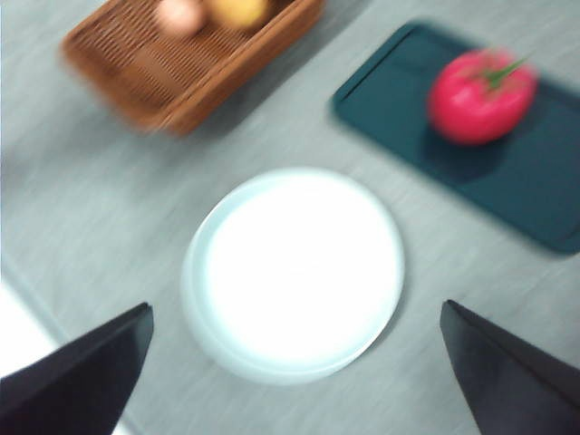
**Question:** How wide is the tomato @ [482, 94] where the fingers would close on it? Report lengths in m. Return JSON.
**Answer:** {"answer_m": 0.076}

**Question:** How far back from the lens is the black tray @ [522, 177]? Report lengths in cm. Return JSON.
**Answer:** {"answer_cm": 36.3}

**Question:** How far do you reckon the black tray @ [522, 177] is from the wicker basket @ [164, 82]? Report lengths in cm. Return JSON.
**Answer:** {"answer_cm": 38.9}

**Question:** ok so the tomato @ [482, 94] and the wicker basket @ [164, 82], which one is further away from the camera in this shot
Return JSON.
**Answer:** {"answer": "wicker basket"}

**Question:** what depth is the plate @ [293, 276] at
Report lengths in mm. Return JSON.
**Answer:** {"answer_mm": 362}

